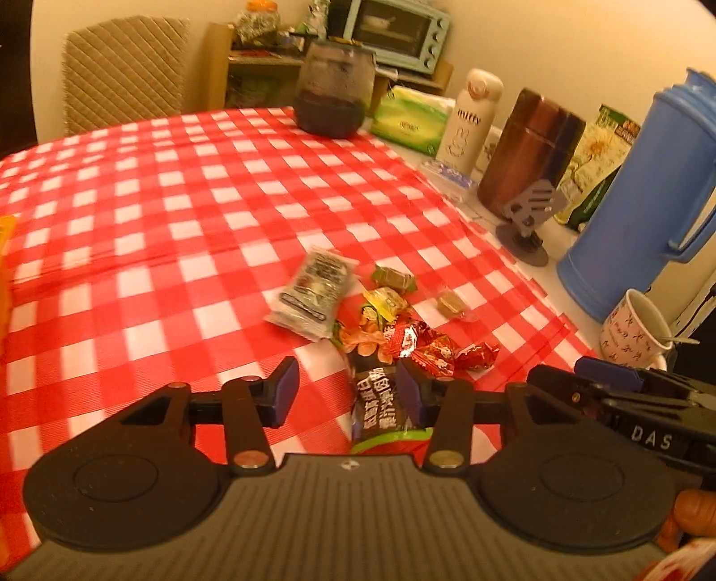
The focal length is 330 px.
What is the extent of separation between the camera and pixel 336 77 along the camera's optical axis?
44.3 centimetres

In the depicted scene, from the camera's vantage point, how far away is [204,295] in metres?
0.23

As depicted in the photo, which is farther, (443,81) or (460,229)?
(443,81)

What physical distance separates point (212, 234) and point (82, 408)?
188mm

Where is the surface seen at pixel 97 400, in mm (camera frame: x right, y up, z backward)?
(-157, -74, -155)

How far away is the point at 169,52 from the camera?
2.477 ft

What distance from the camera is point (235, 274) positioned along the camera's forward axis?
0.26m

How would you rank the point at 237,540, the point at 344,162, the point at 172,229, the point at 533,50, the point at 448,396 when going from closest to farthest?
the point at 237,540
the point at 448,396
the point at 172,229
the point at 344,162
the point at 533,50

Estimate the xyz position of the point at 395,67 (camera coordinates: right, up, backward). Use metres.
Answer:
(0.187, 0.857, -1.123)

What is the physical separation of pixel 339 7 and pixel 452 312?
120.4cm

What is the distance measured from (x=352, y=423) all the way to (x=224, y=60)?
1.00 meters

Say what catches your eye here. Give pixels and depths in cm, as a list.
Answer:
- worktop (134,188): 31.0 cm
- dark snack bar (374,402): 17.5 cm
- green sweet (394,277): 27.3 cm
- yellow sweet (385,304): 24.5 cm
- silver-grey packet (316,295): 23.7 cm
- small tan sweet (452,306): 27.7 cm

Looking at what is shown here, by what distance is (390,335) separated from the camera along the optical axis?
0.741ft

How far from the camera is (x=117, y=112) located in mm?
777

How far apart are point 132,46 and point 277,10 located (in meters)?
0.53

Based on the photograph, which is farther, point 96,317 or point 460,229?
point 460,229

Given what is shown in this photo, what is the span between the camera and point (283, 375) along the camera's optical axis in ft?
0.37

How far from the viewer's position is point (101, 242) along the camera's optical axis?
9.60 inches
